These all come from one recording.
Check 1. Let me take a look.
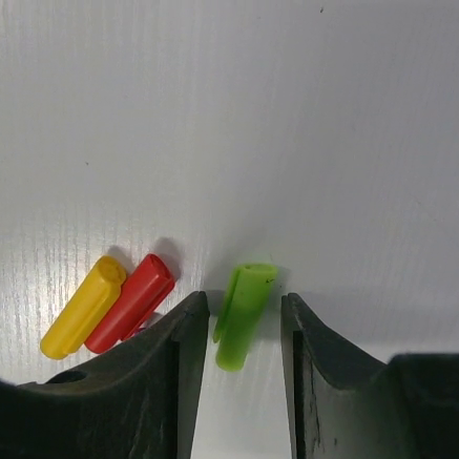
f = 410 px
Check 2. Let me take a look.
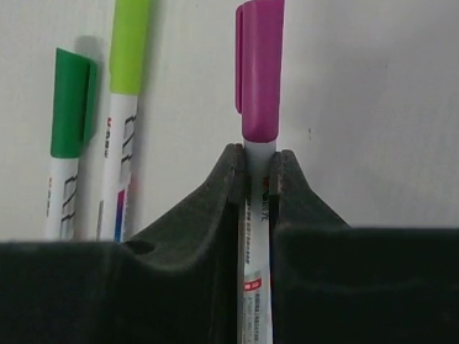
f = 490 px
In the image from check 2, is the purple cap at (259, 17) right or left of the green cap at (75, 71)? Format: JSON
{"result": "right"}

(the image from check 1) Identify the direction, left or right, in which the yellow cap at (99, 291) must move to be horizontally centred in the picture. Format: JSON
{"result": "right"}

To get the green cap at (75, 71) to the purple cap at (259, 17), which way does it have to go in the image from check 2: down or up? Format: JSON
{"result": "up"}

